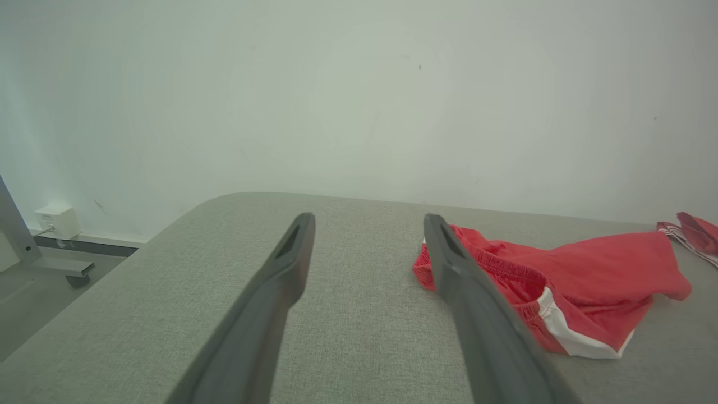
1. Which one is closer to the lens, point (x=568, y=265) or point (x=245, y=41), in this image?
point (x=568, y=265)
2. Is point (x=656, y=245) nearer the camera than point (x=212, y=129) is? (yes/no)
yes
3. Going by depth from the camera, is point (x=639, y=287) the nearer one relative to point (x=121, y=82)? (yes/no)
yes
